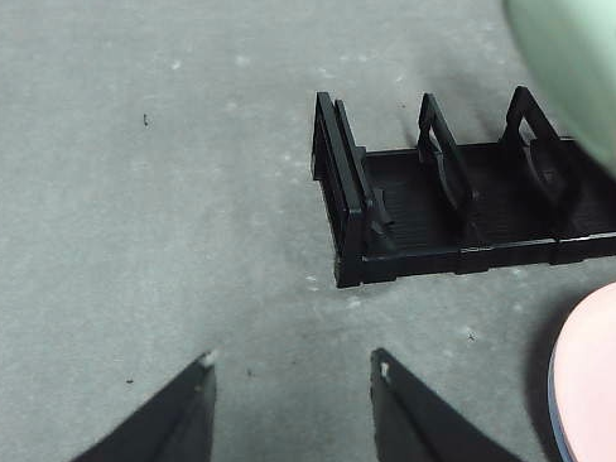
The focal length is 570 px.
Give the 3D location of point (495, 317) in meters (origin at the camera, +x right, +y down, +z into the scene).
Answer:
(0.125, 0.058, 0.387)

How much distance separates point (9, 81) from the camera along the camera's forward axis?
0.528 m

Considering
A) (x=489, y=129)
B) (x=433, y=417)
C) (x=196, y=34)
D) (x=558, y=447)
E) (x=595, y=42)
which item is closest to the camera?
(x=433, y=417)

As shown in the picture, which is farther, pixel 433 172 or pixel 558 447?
pixel 433 172

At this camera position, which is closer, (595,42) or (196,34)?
(595,42)

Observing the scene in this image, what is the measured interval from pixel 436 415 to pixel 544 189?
370 millimetres

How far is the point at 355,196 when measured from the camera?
34.6cm

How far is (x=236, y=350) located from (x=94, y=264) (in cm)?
12.3

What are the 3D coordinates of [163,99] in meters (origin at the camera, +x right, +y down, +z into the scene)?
(-0.132, -0.121, 0.522)

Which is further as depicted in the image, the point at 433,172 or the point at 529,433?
the point at 433,172

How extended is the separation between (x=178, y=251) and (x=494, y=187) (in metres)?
0.247

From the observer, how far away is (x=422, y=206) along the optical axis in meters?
0.443

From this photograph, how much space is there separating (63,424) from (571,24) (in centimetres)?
33.8

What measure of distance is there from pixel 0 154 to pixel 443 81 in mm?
402

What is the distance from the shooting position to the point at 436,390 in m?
0.352

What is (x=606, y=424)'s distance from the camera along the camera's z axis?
33.9cm

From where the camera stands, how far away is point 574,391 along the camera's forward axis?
1.125ft

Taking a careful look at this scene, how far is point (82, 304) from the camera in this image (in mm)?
378

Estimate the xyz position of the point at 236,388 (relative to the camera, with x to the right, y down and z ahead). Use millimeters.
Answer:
(-43, 95, 346)

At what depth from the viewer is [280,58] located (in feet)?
1.872

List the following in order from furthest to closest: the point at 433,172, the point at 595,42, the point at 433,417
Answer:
the point at 433,172
the point at 595,42
the point at 433,417

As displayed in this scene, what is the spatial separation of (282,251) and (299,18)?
0.322m

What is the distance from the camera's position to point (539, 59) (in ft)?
1.052
